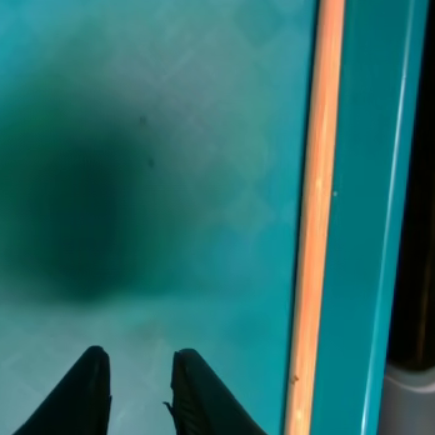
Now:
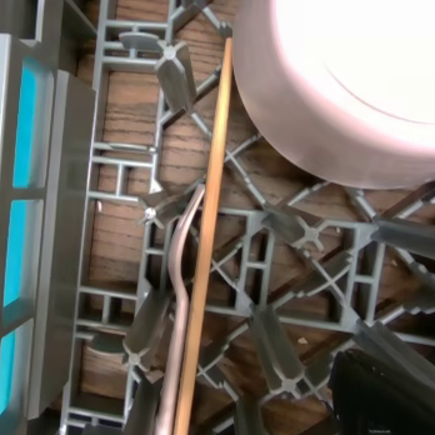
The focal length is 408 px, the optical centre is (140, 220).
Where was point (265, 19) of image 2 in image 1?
out of view
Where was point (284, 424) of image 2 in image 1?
out of view
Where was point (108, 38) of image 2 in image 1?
out of view
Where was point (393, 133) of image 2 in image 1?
out of view
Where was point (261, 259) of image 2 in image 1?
out of view
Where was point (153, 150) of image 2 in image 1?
out of view
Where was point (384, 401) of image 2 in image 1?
on the gripper
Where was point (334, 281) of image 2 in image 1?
out of view
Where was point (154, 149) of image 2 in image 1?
out of view
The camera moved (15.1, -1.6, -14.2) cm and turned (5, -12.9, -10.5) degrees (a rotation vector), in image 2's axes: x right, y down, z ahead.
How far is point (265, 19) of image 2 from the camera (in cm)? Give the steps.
Same point in image 1: out of view, so can't triangulate
Depth ~ 12.9 cm
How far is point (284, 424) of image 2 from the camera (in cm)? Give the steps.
Same point in image 1: out of view, so can't triangulate
Depth ~ 22.4 cm
